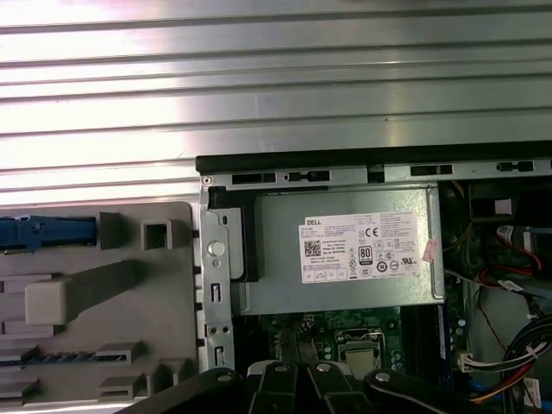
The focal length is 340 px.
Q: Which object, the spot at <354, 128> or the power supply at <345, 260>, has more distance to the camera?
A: spot at <354, 128>
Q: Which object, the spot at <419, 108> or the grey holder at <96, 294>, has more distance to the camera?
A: spot at <419, 108>
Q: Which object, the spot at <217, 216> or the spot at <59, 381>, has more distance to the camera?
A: spot at <59, 381>
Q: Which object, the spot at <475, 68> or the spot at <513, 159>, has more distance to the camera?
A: spot at <475, 68>
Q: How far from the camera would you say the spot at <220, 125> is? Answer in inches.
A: 14.9
